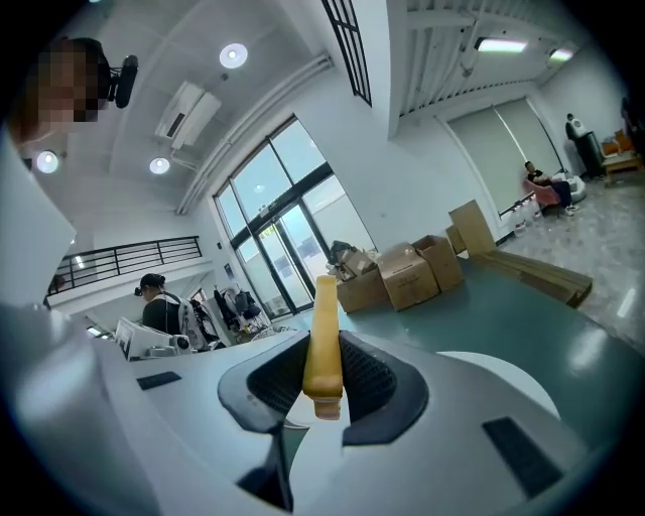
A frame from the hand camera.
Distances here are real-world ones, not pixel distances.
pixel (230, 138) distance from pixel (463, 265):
5.37 meters
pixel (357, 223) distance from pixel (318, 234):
0.84 meters
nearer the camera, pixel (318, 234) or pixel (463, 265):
Pixel (463, 265)
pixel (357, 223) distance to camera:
2.92 meters
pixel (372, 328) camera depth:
1.66 meters
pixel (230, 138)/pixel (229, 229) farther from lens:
Pixel (229, 229)
